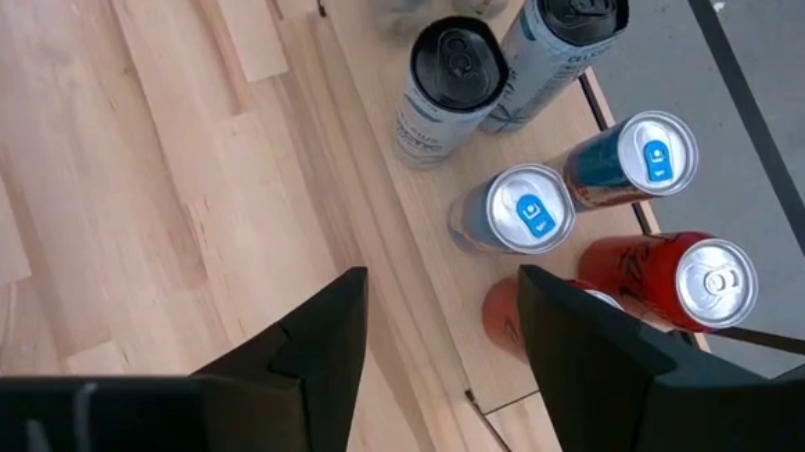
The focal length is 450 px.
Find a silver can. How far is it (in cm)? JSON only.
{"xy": [511, 216], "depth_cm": 25.8}
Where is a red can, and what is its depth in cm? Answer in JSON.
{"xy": [678, 276], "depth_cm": 27.5}
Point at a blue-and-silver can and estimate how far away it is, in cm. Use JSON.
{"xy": [632, 165], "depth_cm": 27.0}
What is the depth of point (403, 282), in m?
0.424
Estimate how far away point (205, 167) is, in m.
0.418
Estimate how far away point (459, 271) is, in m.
0.384
